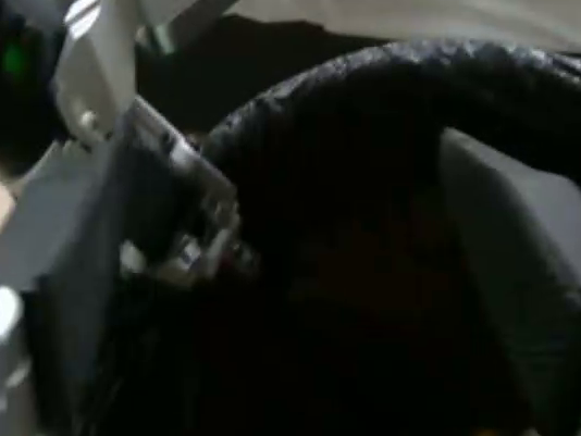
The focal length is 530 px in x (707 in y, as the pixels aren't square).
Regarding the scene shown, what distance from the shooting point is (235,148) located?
0.664ft

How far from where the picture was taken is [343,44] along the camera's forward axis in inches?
20.90

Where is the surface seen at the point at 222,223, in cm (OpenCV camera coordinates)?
(-2.5, 0.1, 19.3)

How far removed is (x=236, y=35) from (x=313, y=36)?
9.9 centimetres

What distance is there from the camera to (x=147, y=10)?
15.4 centimetres

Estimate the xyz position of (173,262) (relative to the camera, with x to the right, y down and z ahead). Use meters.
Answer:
(-0.041, 0.011, 0.181)

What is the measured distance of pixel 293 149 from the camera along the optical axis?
0.209 m

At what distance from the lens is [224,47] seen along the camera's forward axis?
609 millimetres

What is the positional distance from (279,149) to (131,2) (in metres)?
0.075

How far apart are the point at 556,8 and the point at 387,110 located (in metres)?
0.287

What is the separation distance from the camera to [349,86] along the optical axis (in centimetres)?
19.9

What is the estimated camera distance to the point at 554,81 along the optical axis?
0.581 feet

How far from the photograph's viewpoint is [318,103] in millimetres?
202

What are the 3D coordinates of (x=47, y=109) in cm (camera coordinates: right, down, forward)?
(-6.9, -2.3, 14.3)

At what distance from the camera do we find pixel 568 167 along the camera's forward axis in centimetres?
18.6
